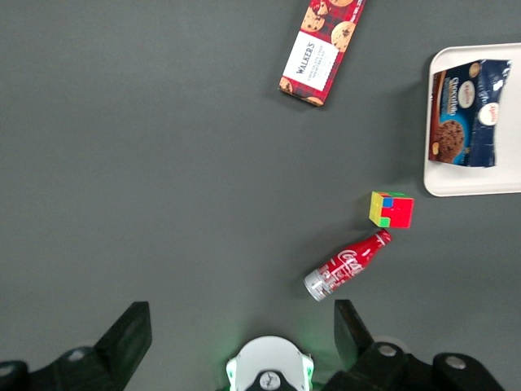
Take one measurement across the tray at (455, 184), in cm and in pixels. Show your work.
True span ≈ 25.9 cm
Edge pixels: (472, 46), (472, 195)
Span in pixels = 195 - 46 = 149 px
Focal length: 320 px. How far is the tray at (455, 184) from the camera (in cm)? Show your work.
Depth = focal length · true span / span in pixels = 320 · 25.9 / 149 = 55.6 cm
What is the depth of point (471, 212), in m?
0.599
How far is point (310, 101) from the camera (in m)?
0.533
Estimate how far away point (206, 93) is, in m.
0.553
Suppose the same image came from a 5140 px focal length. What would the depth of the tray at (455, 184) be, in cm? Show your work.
Depth = focal length · true span / span in pixels = 5140 · 25.9 / 149 = 893.5 cm
